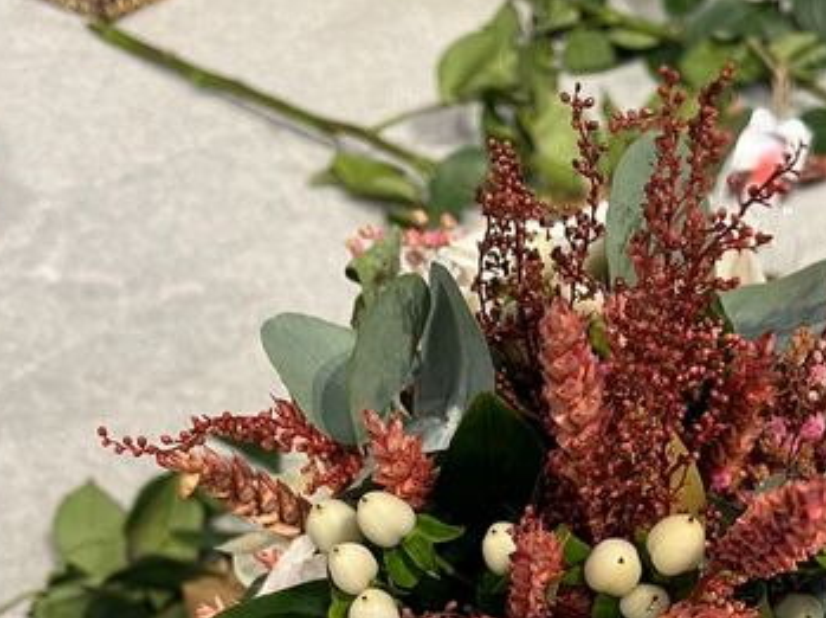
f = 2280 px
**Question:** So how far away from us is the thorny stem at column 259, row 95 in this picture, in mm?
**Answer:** 1037

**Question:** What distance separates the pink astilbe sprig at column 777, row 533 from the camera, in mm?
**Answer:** 572

